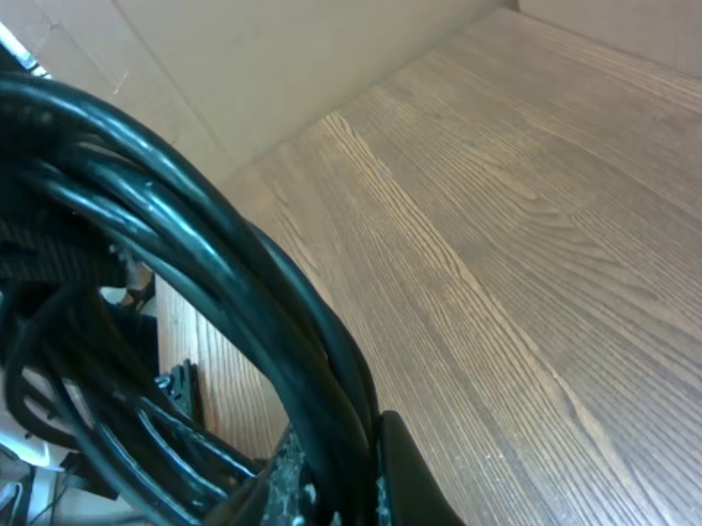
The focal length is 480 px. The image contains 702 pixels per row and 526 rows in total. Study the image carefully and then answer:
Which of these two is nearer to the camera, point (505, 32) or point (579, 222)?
point (579, 222)

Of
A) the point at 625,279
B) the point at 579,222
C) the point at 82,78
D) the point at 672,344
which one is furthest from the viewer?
the point at 82,78

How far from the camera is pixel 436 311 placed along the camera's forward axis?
20.92 inches

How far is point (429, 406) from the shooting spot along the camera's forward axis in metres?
0.466

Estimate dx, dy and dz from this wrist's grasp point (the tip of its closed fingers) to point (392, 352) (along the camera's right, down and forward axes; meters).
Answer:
(0.044, 0.065, 0.429)

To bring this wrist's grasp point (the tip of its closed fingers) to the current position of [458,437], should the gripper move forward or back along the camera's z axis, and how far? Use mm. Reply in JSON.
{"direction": "forward", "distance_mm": 341}

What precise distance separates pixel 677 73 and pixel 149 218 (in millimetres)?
733

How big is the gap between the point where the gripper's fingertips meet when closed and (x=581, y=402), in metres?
0.381

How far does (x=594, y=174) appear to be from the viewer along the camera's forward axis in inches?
21.83

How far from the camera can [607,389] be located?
40.4 centimetres

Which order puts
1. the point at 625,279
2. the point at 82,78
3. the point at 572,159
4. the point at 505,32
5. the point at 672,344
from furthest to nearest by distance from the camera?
the point at 505,32
the point at 82,78
the point at 572,159
the point at 625,279
the point at 672,344

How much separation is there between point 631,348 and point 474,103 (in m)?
0.470

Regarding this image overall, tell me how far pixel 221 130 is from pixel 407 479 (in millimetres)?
904

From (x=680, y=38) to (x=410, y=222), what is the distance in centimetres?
40.4

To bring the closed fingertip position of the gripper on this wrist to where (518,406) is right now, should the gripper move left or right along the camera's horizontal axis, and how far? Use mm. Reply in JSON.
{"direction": "right", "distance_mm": 151}

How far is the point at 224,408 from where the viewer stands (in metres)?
0.578

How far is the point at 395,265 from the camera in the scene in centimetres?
60.3

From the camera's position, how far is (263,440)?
0.526 meters

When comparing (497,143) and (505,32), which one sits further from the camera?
(505,32)

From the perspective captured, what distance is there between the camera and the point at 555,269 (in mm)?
499

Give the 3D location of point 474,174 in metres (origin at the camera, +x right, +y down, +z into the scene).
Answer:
(0.169, -0.121, 0.643)

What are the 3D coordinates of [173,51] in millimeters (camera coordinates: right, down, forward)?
(-291, -347, 781)

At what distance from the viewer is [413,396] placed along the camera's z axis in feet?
1.577

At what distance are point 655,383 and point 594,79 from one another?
45.9 cm

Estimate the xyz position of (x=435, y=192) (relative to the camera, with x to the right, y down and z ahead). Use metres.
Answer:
(0.117, -0.098, 0.655)

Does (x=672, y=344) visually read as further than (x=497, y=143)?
No

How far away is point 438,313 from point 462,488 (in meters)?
0.185
